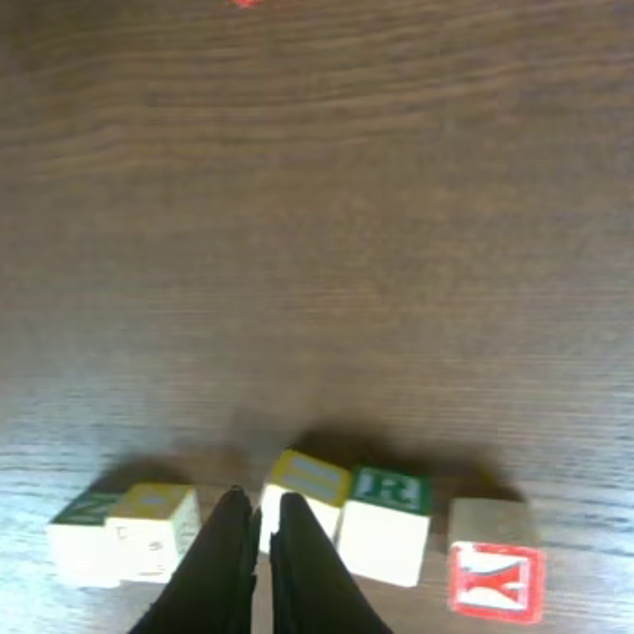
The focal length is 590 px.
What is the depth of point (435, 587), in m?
0.248
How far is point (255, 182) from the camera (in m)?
0.232
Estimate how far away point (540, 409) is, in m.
0.220
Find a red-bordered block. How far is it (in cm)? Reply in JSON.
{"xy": [496, 571], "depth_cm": 20.5}
